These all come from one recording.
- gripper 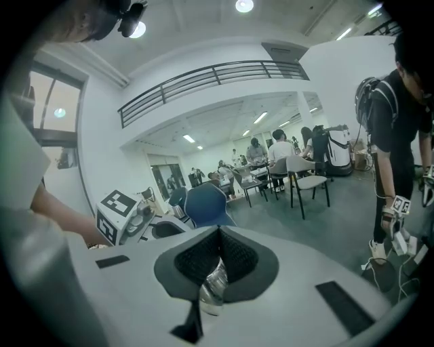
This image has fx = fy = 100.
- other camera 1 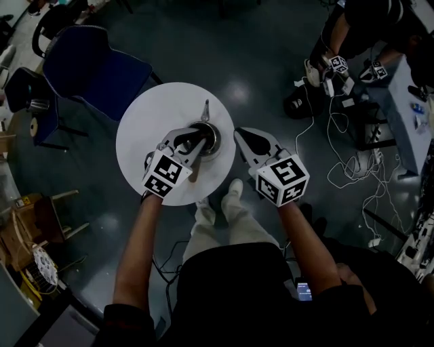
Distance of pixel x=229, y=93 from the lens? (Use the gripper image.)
approximately 2.18 metres
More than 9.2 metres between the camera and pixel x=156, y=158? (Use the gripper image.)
no
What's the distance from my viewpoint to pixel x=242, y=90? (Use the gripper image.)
approximately 2.17 metres
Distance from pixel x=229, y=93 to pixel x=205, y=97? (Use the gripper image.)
approximately 0.62 metres
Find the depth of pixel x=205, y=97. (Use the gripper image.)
approximately 2.18 metres
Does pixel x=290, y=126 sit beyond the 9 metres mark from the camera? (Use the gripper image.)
no
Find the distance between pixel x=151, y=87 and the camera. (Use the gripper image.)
approximately 2.24 metres
